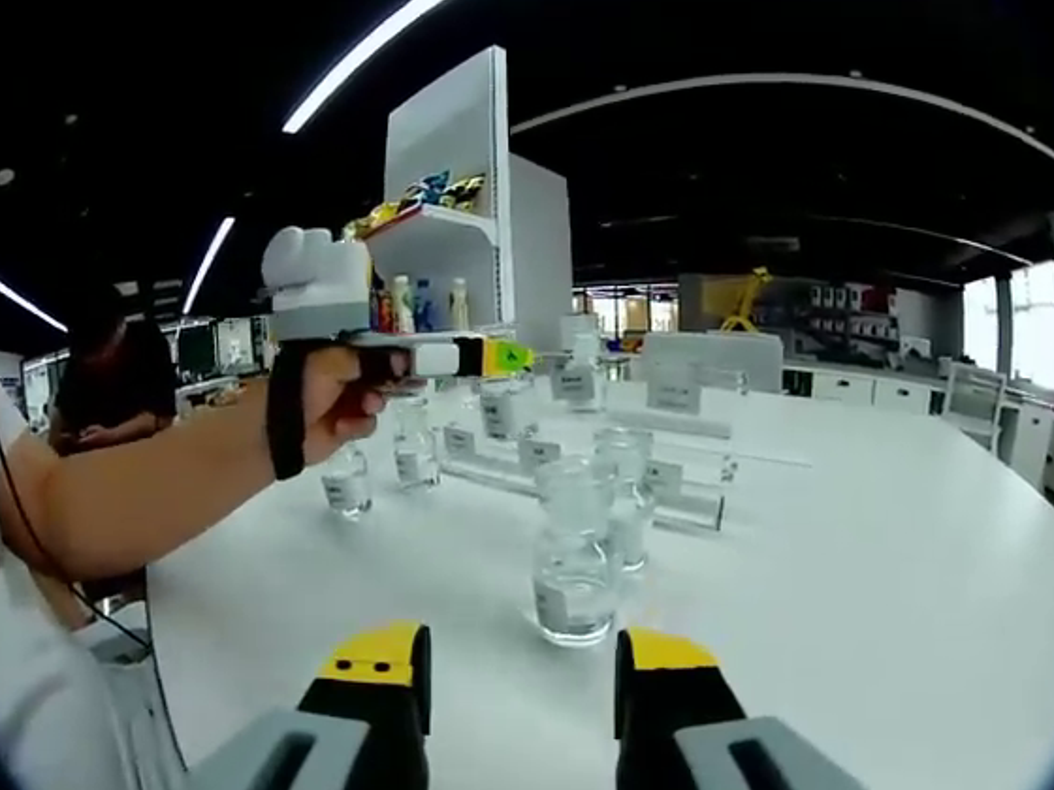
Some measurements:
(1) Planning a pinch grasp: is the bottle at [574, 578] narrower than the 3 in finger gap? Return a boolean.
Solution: true
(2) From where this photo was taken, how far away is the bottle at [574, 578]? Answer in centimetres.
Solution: 17.6
